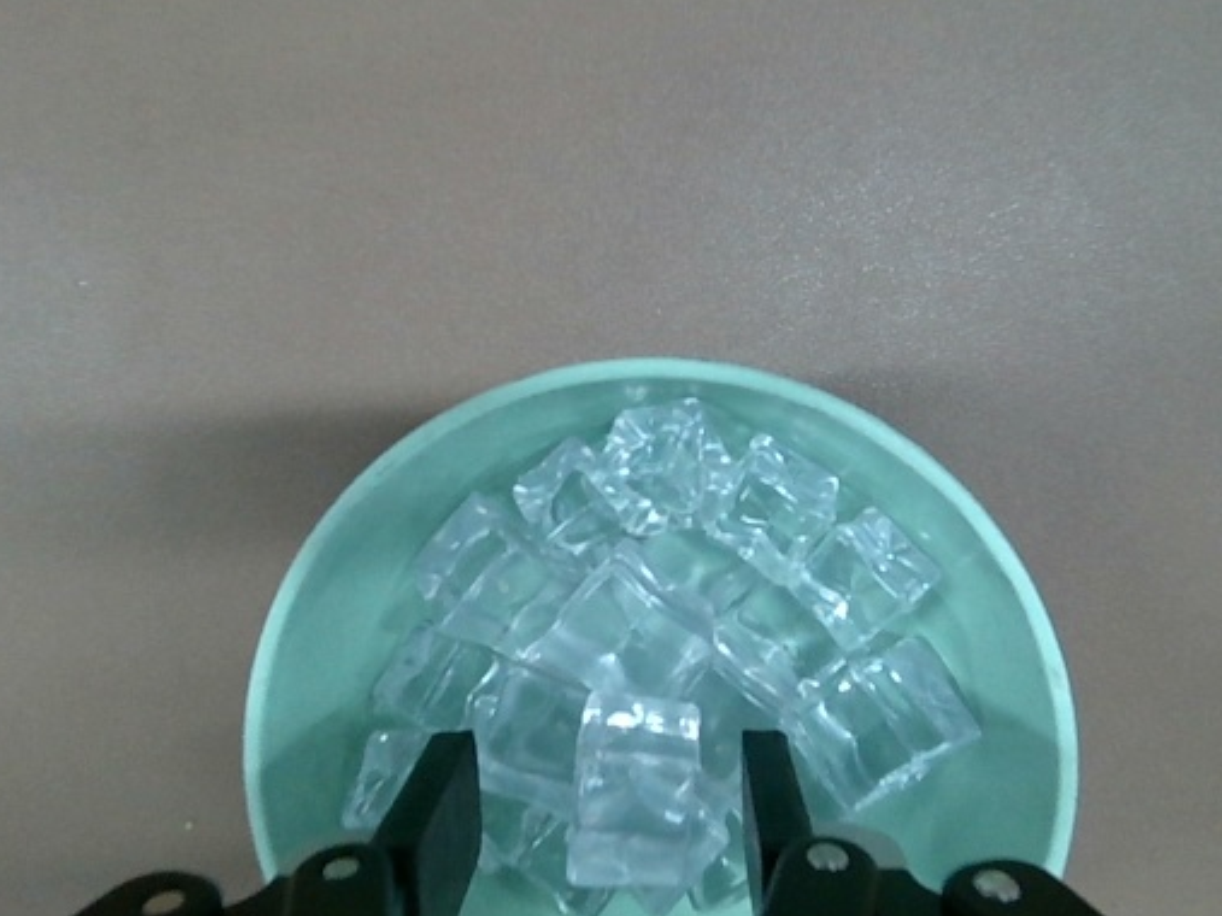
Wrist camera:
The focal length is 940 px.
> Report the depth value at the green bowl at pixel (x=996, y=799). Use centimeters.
16.0 centimeters.
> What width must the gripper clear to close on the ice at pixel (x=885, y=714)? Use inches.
1.3 inches.
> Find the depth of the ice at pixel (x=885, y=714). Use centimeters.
17.4 centimeters.
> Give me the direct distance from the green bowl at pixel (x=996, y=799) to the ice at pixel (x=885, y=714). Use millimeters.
24 millimeters.
